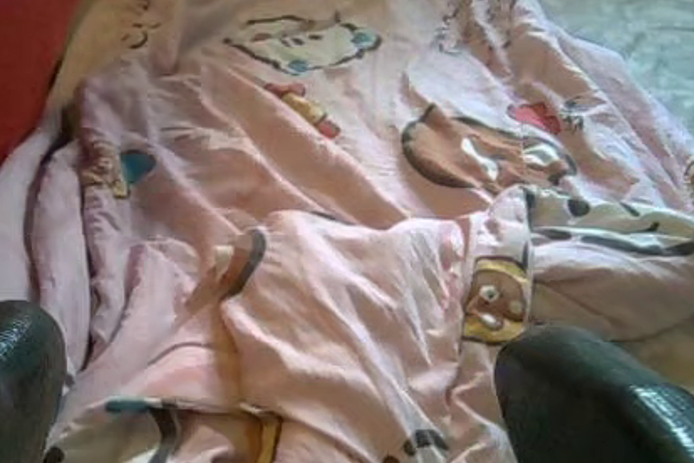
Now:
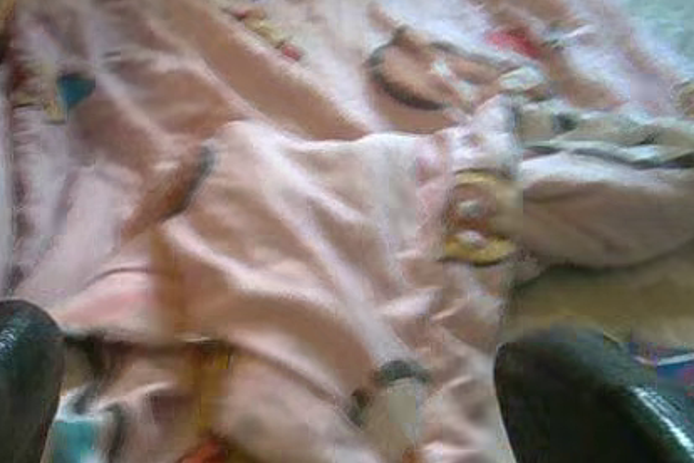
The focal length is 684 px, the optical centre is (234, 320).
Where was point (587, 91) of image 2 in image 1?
[601, 169]
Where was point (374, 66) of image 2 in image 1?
[406, 142]
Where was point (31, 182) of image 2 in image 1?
[104, 256]
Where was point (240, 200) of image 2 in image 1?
[287, 287]
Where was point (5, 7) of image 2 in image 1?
[74, 85]
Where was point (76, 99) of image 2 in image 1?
[137, 175]
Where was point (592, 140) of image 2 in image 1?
[600, 227]
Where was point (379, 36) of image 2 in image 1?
[411, 111]
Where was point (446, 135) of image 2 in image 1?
[468, 221]
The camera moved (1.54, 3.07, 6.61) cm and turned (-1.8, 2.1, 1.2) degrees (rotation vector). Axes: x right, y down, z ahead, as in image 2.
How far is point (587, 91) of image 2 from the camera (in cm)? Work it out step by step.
Match in image 1: (601, 169)
Lens distortion: small
With the camera's turn undone = (601, 169) rotated by (1.8, -2.1, -1.2) degrees = (569, 142)
Shift in y = 142 - 91 = 51 px
Pixels from centre = 142 - 320 = -178 px
Depth = (focal length * move down - pixels from centre * move ahead) / shift = (684 * 3.07 - (-178) * 6.61) / 51 = (2099.88 - (-1176.58)) / 51 = 3276.46 / 51 = 64.2 cm
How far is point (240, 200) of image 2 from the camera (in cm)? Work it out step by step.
Match in image 1: (287, 287)
Lens distortion: small
With the camera's turn undone = (287, 287) rotated by (1.8, -2.1, -1.2) degrees = (261, 265)
Shift in y = 265 - 200 = 65 px
Pixels from centre = 265 - 320 = -55 px
Depth = (focal length * move down - pixels from centre * move ahead) / shift = (684 * 3.07 - (-55) * 6.61) / 65 = (2099.88 - (-363.55)) / 65 = 2463.43 / 65 = 37.9 cm
